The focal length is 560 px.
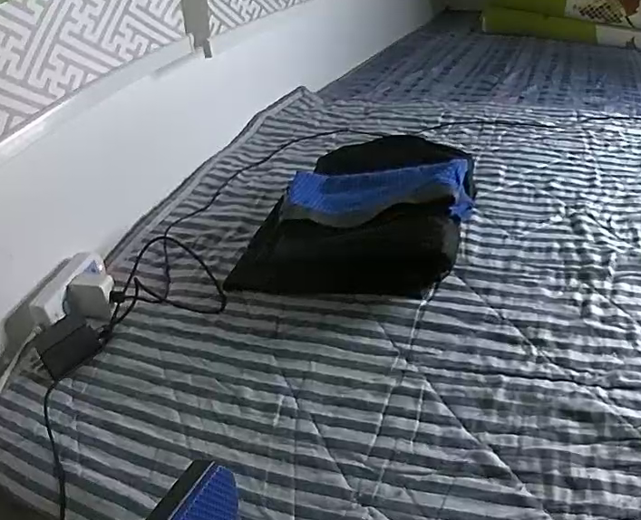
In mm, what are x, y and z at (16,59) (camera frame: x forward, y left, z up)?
(514, 342, 214)

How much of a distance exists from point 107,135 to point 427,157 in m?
0.43

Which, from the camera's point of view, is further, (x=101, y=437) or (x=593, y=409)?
(x=101, y=437)

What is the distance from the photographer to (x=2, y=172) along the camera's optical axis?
1.845 ft

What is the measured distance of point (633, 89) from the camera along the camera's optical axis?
3.524 ft

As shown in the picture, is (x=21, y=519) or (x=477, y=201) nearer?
(x=21, y=519)

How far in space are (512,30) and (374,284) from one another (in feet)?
4.39

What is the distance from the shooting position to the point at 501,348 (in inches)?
19.05

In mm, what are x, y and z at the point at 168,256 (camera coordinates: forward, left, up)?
(720, 203, 6)

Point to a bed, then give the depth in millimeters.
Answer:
(464,372), 467 millimeters

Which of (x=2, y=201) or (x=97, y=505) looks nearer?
(x=97, y=505)

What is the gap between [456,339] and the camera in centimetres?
50.6

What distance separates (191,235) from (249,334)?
24.3cm

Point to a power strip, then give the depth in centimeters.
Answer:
(53, 299), 61.1 centimeters

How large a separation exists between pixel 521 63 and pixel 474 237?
86.1 centimetres

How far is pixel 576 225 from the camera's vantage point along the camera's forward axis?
626 mm

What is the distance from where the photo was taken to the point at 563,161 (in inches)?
30.41

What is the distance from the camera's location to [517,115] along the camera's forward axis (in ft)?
3.12

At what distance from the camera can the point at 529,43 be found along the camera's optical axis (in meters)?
1.46
